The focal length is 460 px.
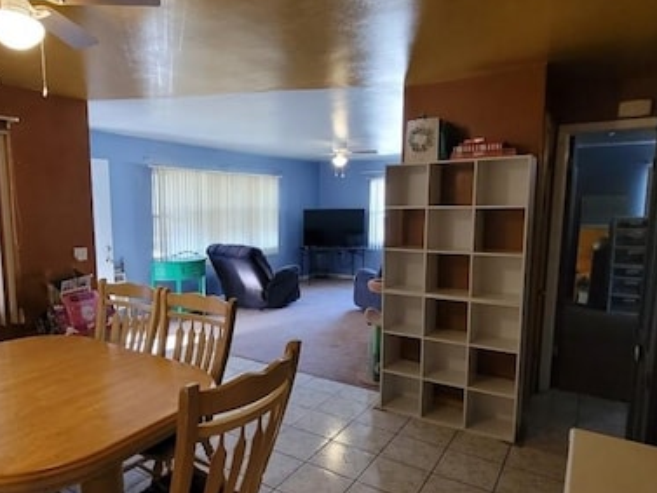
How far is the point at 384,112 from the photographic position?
4676 millimetres

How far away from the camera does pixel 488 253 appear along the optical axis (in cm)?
285

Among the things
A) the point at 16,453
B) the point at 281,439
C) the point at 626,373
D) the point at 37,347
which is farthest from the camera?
the point at 626,373

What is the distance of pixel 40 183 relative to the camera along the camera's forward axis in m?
3.00

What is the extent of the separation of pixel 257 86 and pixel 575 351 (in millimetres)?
3043

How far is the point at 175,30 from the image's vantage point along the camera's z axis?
2.03 metres

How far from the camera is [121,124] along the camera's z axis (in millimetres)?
4892

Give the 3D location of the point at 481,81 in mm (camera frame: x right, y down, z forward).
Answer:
(899, -996, 2982)

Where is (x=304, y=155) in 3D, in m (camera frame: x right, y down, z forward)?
(-0.51, -1.67, 8.63)

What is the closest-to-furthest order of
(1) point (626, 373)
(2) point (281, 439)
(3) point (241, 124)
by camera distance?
(2) point (281, 439) < (1) point (626, 373) < (3) point (241, 124)

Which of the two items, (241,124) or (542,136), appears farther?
(241,124)

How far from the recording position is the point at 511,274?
118 inches

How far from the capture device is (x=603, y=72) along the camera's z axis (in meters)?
3.05

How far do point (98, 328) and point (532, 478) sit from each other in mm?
2389

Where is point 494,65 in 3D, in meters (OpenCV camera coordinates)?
(0.90, -1.01, 2.76)

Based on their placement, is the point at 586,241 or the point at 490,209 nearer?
the point at 490,209

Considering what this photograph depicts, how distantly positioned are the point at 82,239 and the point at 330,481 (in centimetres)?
249

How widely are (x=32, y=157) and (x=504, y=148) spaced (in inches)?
120

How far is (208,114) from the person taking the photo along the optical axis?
450cm

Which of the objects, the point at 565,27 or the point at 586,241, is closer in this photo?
the point at 565,27

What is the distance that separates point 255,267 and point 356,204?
3.95m

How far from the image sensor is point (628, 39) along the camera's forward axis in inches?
96.5

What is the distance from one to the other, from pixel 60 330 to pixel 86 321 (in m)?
0.20
